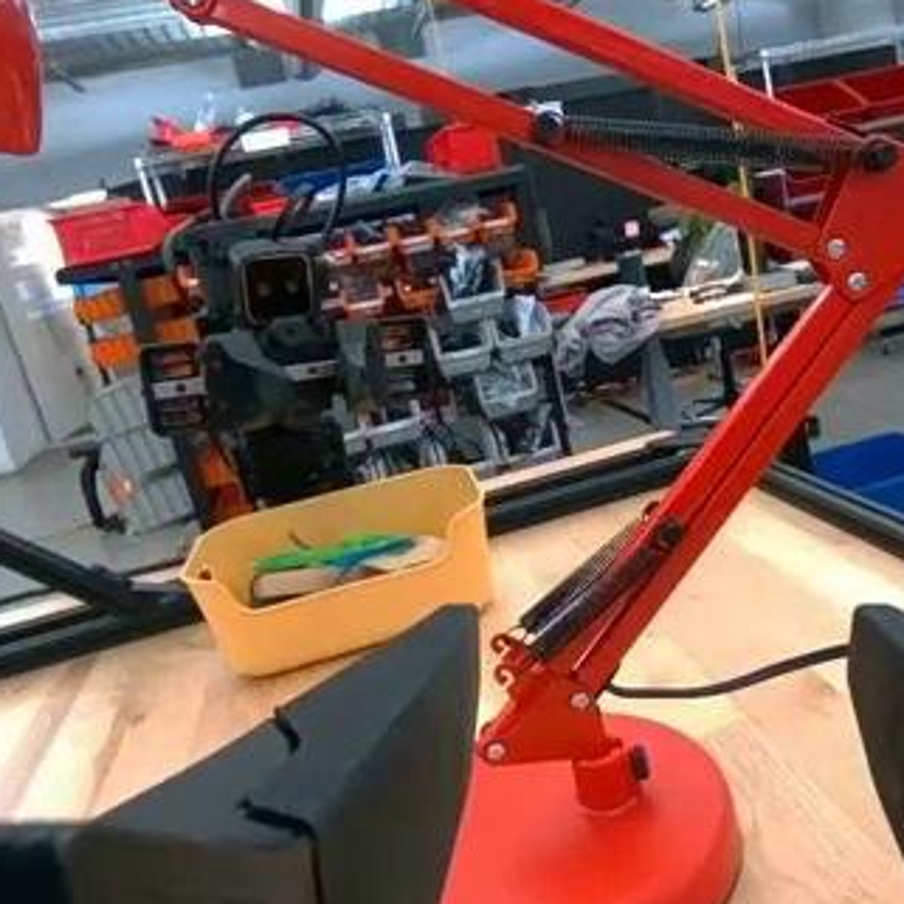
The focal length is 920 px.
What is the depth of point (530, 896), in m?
0.316
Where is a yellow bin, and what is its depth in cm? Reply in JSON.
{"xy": [359, 615], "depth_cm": 58.8}
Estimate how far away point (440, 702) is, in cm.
8.6
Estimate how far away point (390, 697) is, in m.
0.079
